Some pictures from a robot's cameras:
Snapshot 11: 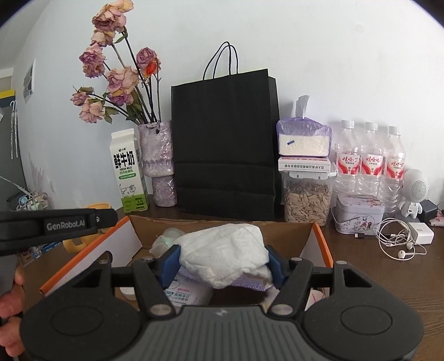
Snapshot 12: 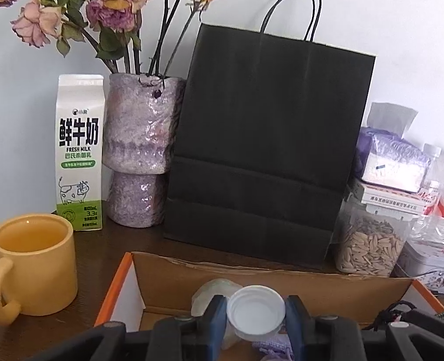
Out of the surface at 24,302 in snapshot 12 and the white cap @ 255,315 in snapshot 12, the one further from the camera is the surface at 24,302 in snapshot 12.
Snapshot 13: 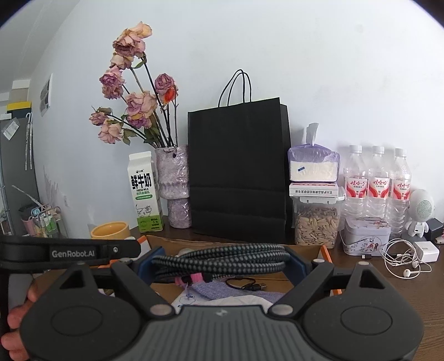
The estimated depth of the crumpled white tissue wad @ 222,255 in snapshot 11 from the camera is 0.12 m.
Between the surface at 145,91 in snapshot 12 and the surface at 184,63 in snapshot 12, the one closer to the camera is the surface at 145,91 in snapshot 12.
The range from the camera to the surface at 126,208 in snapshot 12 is 0.51 m.
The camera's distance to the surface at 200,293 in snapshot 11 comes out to 0.21 m.
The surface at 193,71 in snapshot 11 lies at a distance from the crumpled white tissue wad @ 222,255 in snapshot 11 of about 0.56 m.
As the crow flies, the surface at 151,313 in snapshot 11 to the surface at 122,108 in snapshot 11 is 0.61 m.
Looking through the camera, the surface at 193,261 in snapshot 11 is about 0.12 m away.
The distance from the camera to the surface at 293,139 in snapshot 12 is 0.44 m.
